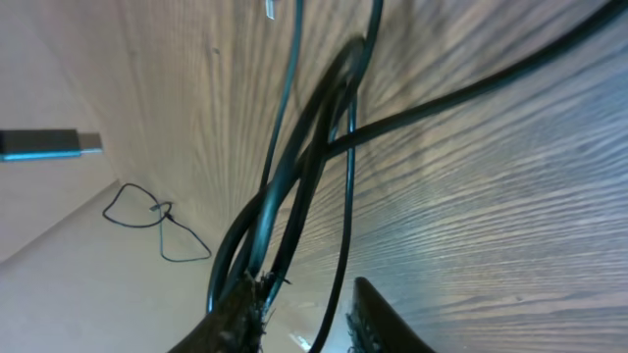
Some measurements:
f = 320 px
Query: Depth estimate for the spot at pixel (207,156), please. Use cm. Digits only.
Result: 37.3
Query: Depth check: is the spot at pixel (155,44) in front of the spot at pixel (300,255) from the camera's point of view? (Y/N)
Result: Y.
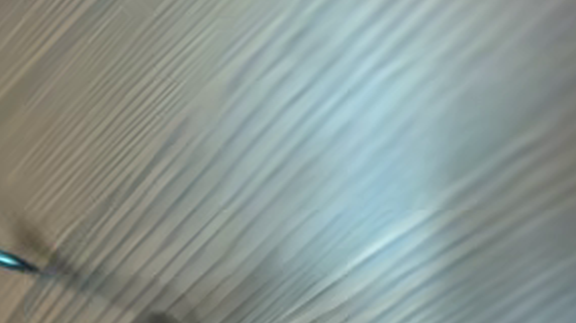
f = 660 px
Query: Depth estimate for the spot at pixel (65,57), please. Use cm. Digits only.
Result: 38.5
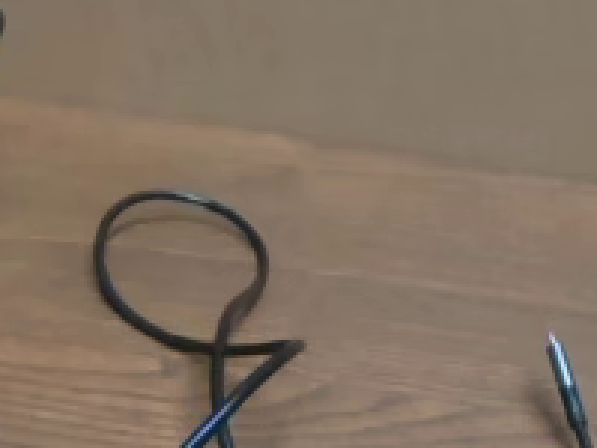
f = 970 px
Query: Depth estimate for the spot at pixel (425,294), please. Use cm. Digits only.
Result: 47.1
